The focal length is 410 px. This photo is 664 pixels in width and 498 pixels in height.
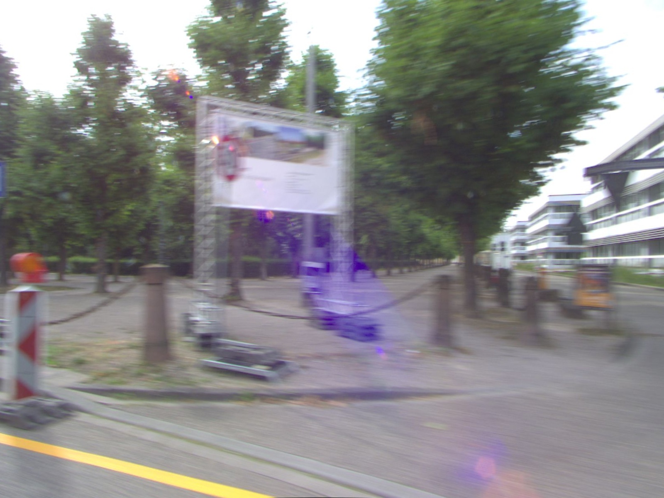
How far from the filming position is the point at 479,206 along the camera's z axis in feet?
32.0

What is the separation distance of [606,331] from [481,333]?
2.41 metres

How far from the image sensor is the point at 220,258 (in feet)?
124

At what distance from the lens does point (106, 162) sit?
45.8 feet

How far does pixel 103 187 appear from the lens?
51.6ft

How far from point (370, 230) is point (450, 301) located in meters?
19.3

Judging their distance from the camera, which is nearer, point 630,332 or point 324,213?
point 324,213

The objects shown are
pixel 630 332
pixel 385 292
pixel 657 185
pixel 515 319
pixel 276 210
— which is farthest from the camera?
pixel 657 185

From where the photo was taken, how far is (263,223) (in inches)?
1099

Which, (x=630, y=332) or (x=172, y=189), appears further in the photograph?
(x=172, y=189)

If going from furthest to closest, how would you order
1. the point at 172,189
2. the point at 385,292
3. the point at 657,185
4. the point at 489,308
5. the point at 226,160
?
1. the point at 657,185
2. the point at 172,189
3. the point at 385,292
4. the point at 489,308
5. the point at 226,160

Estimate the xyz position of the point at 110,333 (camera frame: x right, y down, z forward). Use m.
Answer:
(-3.98, 1.44, 7.14)

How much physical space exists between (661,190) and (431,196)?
104 ft

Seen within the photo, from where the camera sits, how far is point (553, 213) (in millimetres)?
68716

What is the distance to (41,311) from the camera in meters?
3.96

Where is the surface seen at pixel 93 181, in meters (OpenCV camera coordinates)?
(-8.95, -2.41, 15.01)

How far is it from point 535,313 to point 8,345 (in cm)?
845

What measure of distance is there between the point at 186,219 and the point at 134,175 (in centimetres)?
668

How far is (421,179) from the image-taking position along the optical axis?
34.2ft

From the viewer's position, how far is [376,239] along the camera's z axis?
30.1 m

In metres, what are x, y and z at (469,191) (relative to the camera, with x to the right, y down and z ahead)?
(2.96, -1.18, 8.91)

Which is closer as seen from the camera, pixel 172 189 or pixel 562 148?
pixel 562 148

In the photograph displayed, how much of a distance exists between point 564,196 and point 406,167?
6929 cm
